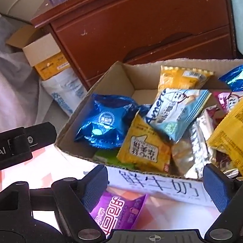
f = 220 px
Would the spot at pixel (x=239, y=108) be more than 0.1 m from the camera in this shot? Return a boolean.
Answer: true
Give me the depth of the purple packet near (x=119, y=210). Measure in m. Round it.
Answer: 0.23 m
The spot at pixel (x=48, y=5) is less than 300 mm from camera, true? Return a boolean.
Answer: false
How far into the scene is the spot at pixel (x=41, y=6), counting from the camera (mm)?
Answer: 509 mm
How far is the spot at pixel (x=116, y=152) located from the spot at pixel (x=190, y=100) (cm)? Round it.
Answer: 11 cm
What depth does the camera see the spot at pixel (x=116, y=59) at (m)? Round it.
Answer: 0.55 m
